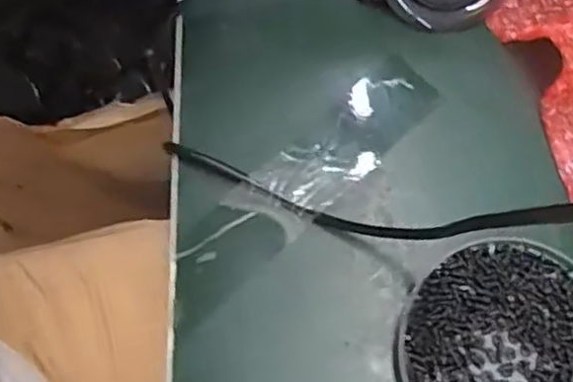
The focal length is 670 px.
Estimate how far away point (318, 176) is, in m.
0.385
